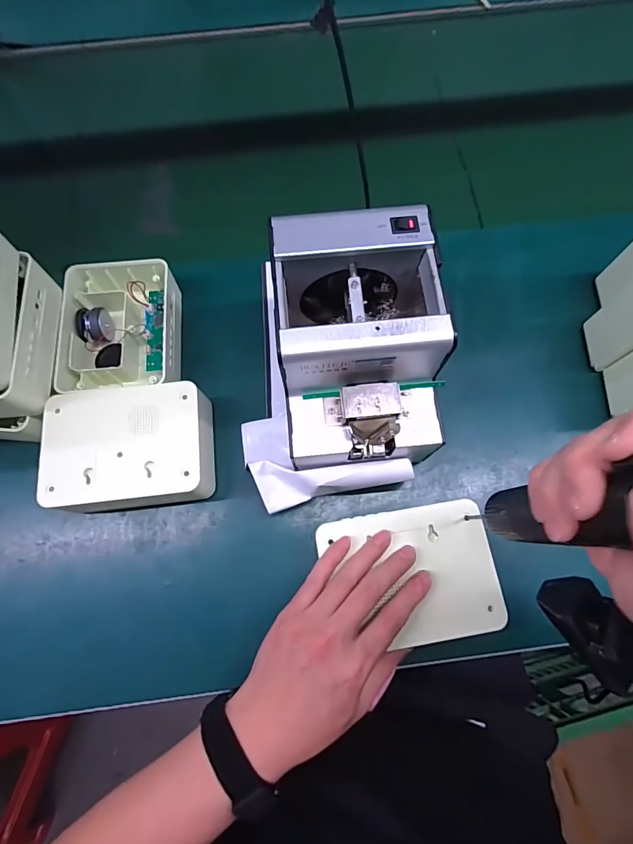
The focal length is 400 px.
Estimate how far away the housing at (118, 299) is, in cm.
42.3
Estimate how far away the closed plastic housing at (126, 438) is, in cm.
38.3
